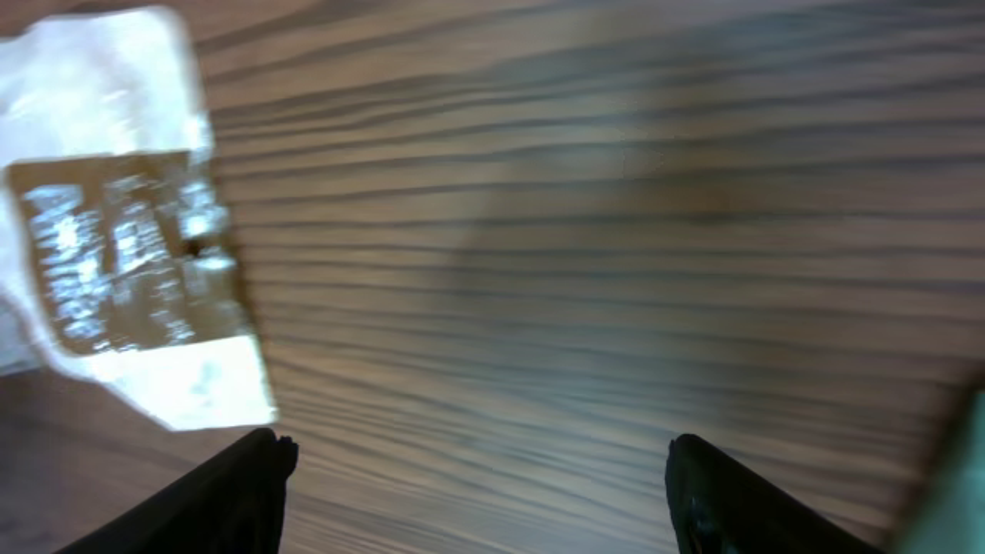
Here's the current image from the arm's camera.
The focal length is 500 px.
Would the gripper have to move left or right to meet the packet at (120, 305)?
left

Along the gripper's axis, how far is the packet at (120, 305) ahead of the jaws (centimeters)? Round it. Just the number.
11

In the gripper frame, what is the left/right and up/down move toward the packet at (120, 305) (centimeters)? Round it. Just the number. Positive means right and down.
(-16, 3)

